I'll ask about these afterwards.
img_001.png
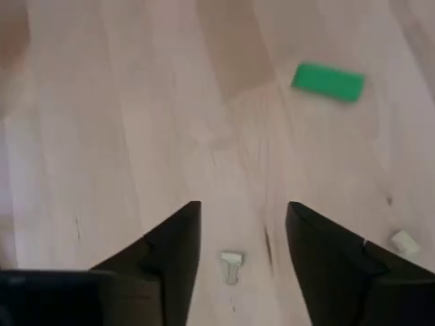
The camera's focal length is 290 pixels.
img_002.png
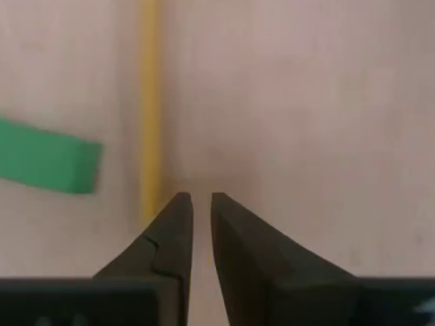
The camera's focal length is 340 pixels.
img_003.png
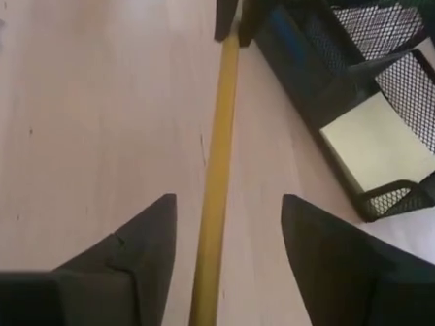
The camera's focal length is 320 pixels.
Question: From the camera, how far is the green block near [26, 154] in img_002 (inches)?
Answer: 4.2 in

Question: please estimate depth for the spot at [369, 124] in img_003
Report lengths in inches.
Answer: 10.3 in

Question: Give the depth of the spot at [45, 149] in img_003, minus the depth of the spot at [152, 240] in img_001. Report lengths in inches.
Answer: 3.6 in

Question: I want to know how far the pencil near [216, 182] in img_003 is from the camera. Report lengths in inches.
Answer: 4.1 in

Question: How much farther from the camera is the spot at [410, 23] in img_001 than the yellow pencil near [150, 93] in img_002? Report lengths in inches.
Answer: 4.0 in

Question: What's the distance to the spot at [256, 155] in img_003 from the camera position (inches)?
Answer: 8.9 in

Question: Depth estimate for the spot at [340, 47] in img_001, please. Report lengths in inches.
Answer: 8.8 in

